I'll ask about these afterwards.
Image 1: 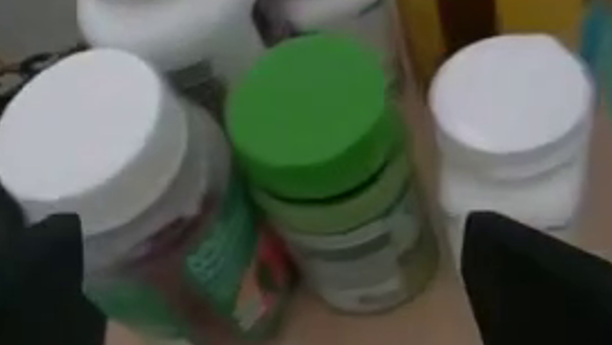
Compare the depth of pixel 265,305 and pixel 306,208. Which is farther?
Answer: Pixel 265,305.
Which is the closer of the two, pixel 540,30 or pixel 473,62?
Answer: Pixel 473,62.
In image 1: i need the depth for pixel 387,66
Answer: 28.4 cm.
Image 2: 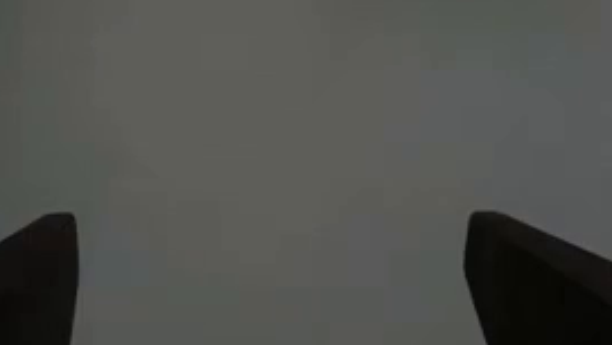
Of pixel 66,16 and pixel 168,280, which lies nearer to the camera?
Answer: Pixel 168,280.
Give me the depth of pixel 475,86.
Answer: 20.3 cm.
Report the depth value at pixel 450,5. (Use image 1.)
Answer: 24.5 cm.
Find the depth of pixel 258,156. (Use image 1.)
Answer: 19.0 cm.
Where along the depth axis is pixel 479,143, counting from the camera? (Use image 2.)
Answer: 19.1 cm.
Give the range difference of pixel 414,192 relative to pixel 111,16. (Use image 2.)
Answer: -4.7 cm.
